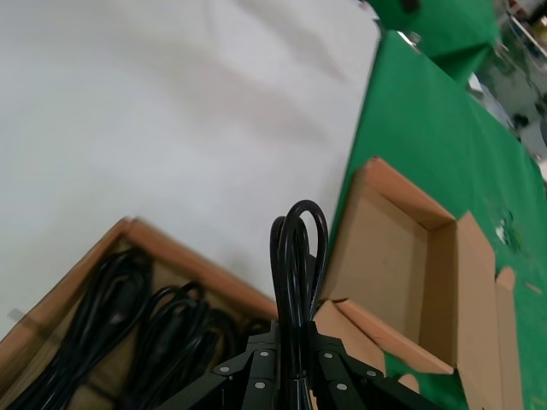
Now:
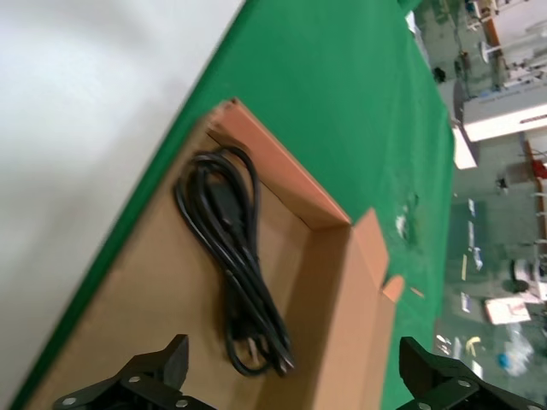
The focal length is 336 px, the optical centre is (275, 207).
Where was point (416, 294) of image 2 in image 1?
[532, 289]
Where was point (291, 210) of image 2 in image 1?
[414, 219]
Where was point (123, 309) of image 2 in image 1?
[344, 261]
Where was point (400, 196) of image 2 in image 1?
[494, 212]
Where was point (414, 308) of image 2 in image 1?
[534, 300]
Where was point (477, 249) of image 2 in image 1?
out of view
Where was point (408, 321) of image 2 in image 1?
[530, 310]
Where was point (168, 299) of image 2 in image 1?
[361, 259]
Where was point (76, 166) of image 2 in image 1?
[315, 195]
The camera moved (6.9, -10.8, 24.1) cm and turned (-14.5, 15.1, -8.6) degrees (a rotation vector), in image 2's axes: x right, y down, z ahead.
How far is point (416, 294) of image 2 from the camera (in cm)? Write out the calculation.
Same point in image 1: (532, 289)
Lens distortion: small
Corrected for the turn = (532, 289) rotated by (14.5, -15.1, 8.6) degrees = (401, 222)
Shift in y = 222 - 294 = -72 px
Pixels from centre = 222 - 207 = 15 px
Depth = (focal length × move down - pixels from centre × move ahead) / shift = (336 × (-10.8) - 15 × 24.1) / (-72) = (-3628.8 - 361.5) / (-72) = -3990.3 / (-72) = 55.4 cm
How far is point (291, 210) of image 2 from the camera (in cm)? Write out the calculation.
Same point in image 1: (414, 219)
Lens distortion: small
Corrected for the turn = (414, 219) rotated by (14.5, -15.1, 8.6) degrees = (323, 148)
Shift in y = 148 - 210 = -62 px
Pixels from centre = 148 - 207 = -59 px
Depth = (focal length × move down - pixels from centre × move ahead) / shift = (336 × (-10.8) - (-59) × 24.1) / (-62) = (-3628.8 - (-1421.9)) / (-62) = -2206.9 / (-62) = 35.6 cm
